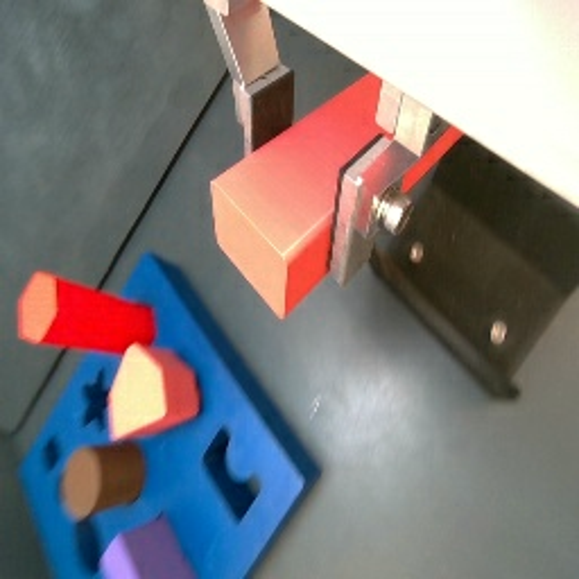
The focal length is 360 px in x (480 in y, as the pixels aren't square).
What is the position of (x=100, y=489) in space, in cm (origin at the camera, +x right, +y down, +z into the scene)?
(-14.1, 11.5, 27.1)

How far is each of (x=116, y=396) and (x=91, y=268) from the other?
20.1 cm

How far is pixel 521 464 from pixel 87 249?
460mm

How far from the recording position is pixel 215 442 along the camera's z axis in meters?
0.30

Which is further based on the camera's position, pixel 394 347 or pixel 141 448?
pixel 141 448

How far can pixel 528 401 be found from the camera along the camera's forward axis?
259 millimetres

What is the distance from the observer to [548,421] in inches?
9.94

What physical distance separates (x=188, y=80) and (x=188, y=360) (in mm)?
243

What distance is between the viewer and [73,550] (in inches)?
13.09

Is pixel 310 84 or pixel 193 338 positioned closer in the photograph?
pixel 193 338

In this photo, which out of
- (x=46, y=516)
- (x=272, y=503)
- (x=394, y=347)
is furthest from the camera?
(x=46, y=516)

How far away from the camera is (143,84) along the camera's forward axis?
1.280ft

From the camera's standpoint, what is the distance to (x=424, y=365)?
11.41 inches

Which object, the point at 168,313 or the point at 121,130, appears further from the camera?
the point at 121,130

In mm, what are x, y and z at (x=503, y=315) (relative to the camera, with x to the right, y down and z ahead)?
(168, 13, 267)

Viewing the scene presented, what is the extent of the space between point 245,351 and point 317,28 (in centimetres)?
28.5

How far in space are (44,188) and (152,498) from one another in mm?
283

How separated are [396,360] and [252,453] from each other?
133mm

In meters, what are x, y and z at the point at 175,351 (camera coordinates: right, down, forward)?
(-0.098, 0.041, 0.324)

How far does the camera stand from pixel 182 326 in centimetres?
32.5

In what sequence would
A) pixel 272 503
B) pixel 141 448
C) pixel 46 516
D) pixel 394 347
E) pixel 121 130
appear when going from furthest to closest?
1. pixel 121 130
2. pixel 46 516
3. pixel 141 448
4. pixel 394 347
5. pixel 272 503

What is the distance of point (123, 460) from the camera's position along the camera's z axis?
11.69 inches

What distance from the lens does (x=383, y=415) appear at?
296mm
